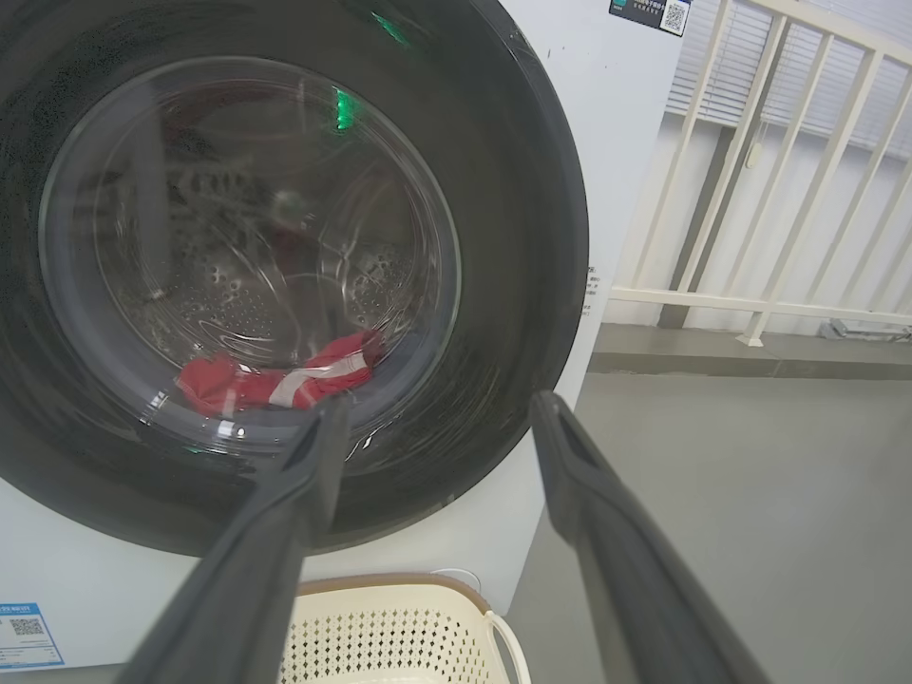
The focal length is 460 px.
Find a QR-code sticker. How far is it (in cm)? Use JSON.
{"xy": [673, 25], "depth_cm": 33.6}
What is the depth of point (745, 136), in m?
1.417
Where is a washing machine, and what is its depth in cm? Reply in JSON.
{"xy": [208, 212], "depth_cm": 38.9}
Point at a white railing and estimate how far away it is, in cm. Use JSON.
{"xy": [909, 300], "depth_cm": 191.4}
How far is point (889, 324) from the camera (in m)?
1.970
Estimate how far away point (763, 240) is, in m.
1.623
